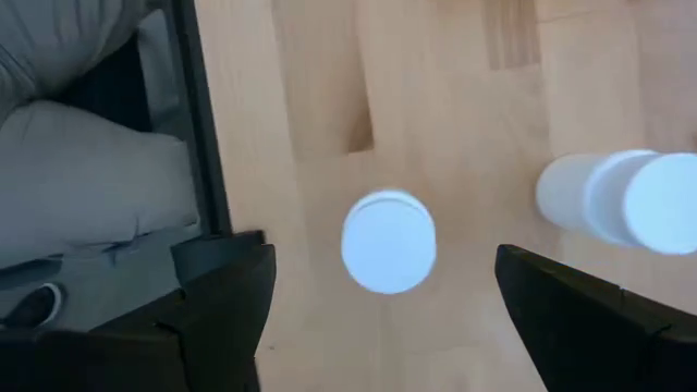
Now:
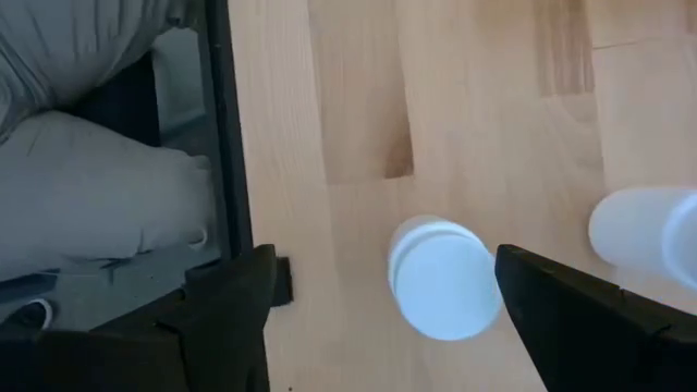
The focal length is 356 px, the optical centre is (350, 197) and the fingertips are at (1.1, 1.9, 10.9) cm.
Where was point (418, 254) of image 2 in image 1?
[362, 219]
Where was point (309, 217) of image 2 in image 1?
[280, 192]
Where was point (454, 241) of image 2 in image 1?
[396, 207]
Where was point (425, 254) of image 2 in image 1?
[368, 219]
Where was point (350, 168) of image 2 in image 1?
[315, 145]
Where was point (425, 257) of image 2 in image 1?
[369, 222]
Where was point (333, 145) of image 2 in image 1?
[299, 124]
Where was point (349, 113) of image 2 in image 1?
[312, 94]
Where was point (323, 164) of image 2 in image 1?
[291, 143]
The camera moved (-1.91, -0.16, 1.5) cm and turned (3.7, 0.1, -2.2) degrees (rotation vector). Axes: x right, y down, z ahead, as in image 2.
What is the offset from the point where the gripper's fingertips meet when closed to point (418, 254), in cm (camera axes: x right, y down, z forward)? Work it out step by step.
In image 1: (362, 219)
Lens distortion: small
Corrected for the turn = (362, 219) rotated by (-3.7, -0.1, 2.2) degrees = (360, 243)
Disparity in x = 360 - 418 = -58 px
Pixels from centre = 360 - 350 = 10 px
Depth = (focal length × move right - pixels from centre × move ahead) / disparity = (356 × (-1.91) - 10 × 1.5) / (-58) = (-679.96 - 15) / (-58) = -694.96 / (-58) = 12.0 cm
Right of the camera = (x - centre x) × depth / focal length = (418 - 350) × 12.0 / 356 = 2.3 cm
Down from the camera = (y - centre y) × depth / focal length = (254 - 197) × 12.0 / 356 = 1.9 cm
From the fingertips = (right, down, depth) - fingertips = (2.3, 1.9, 12.0) - (1.1, 1.9, 10.9) = (1.2, 0.0, 1.1) cm
Would the fingertips close on that exact spot? maybe
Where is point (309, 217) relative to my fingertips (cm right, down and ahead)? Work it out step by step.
In image 1: (280, 192)
Lens distortion: small
Corrected for the turn = (280, 192) rotated by (-3.7, -0.1, 2.2) degrees = (279, 212)
Disparity in x = 279 - 309 = -30 px
Pixels from centre = 279 - 350 = -71 px
Depth = (focal length × move right - pixels from centre × move ahead) / disparity = (356 × (-1.91) - (-71) × 1.5) / (-30) = (-679.96 - (-106.5)) / (-30) = -573.46 / (-30) = 19.1 cm
Right of the camera = (x - centre x) × depth / focal length = (309 - 350) × 19.1 / 356 = -2.2 cm
Down from the camera = (y - centre y) × depth / focal length = (217 - 197) × 19.1 / 356 = 1.1 cm
From the fingertips = (right, down, depth) - fingertips = (-2.2, 1.1, 19.1) - (1.1, 1.9, 10.9) = (-3.3, -0.8, 8.2) cm
Would the fingertips close on that exact spot? no
